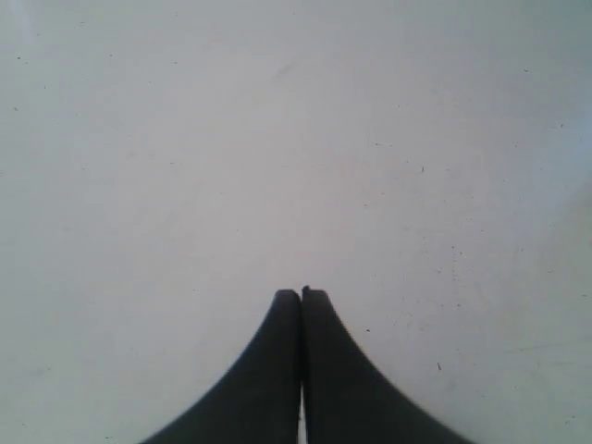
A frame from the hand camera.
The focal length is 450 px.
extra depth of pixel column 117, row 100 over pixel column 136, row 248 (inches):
3.6
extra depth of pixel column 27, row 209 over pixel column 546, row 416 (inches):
1.7
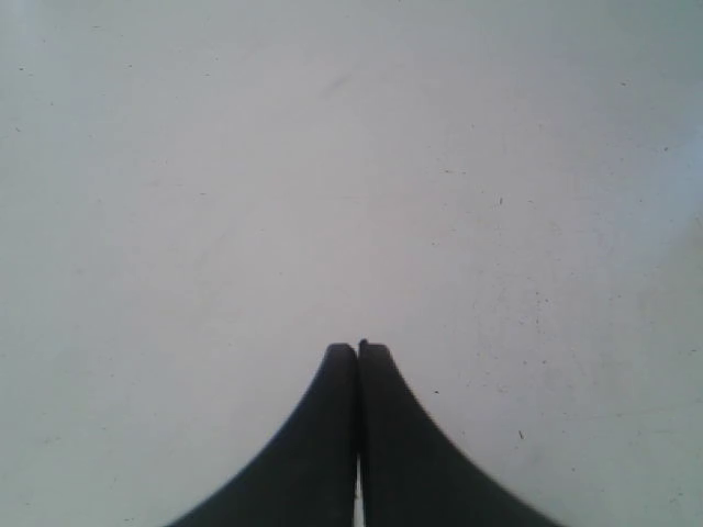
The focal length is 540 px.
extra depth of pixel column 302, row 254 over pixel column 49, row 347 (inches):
2.2
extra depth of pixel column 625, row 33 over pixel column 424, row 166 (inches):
8.2
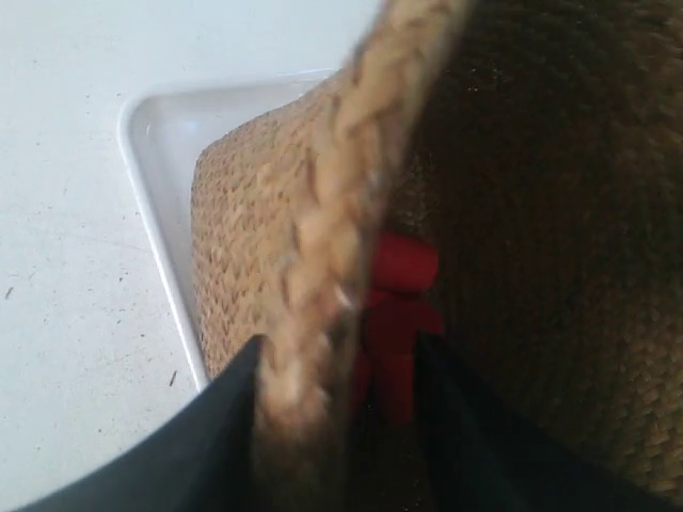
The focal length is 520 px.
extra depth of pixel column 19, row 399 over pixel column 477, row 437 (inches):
7.4
